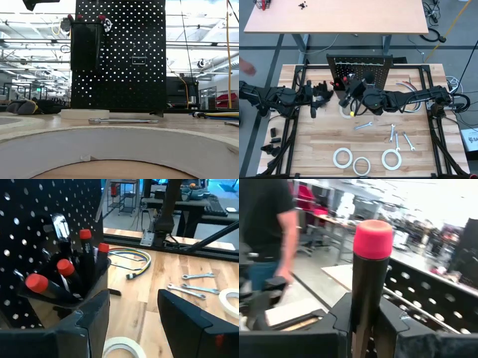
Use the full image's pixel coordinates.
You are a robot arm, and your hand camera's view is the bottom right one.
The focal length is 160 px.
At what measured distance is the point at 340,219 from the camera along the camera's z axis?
10.741ft

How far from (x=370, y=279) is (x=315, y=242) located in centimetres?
408.1

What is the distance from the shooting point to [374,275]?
0.211ft

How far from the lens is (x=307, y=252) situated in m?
3.67

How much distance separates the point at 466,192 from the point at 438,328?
4645 millimetres

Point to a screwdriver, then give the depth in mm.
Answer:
(370, 273), 64 mm

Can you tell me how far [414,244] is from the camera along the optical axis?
4.38 m

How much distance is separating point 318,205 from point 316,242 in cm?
92.4

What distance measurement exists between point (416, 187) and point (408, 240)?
1411 mm

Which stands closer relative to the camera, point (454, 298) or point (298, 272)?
point (454, 298)

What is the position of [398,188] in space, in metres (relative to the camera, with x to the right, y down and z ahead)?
(1.100, -2.221, 4.566)

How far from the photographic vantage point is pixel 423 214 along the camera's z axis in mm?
4337

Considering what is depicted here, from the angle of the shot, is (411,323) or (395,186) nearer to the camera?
(411,323)

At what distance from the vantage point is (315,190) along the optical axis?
3972 mm

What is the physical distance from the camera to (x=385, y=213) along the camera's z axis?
15.452ft

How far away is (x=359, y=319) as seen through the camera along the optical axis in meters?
0.08

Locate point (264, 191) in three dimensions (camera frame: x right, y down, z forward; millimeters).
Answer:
(-487, -397, 784)

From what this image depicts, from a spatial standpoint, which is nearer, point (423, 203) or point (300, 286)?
point (300, 286)
